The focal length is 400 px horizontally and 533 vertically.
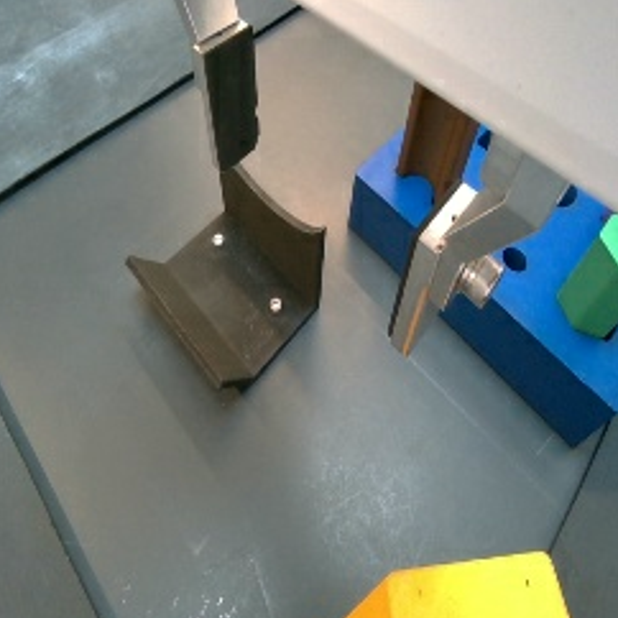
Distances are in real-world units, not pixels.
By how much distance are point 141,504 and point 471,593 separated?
224mm

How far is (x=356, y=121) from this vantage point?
1.497 ft

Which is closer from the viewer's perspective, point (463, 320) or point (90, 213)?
point (463, 320)

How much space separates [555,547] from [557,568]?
12 millimetres

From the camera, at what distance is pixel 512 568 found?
0.12m

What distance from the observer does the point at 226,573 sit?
0.26 m

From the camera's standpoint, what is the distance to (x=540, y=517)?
0.915 ft

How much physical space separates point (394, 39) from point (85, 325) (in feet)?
1.08

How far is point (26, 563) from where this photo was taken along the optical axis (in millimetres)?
228

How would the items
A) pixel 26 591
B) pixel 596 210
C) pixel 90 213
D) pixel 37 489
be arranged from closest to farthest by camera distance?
pixel 26 591 < pixel 37 489 < pixel 596 210 < pixel 90 213

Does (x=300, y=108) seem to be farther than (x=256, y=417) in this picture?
Yes

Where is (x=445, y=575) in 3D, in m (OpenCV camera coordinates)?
(0.042, 0.061, 0.124)

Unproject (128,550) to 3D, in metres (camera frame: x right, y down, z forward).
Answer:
(-0.119, 0.119, 0.257)

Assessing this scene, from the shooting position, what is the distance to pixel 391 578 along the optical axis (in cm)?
12.2

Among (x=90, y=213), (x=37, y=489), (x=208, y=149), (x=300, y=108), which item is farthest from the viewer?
(x=300, y=108)

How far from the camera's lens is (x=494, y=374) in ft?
1.06

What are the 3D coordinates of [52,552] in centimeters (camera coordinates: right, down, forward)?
(-15.9, 11.4, 24.0)

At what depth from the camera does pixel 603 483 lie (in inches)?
10.75

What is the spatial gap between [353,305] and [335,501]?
0.415ft

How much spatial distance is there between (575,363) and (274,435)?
0.21 meters

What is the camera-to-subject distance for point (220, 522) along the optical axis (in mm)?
268

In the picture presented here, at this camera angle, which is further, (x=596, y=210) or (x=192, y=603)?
(x=596, y=210)

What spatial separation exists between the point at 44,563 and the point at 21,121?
13.04 inches
